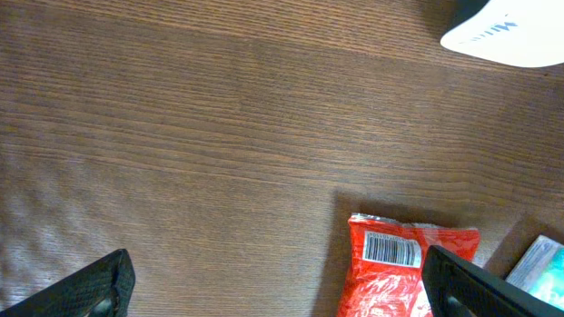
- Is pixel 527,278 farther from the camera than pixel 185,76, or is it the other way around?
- pixel 527,278
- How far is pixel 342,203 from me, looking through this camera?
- approximately 9.5 inches
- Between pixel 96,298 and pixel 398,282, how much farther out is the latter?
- approximately 5.7 inches
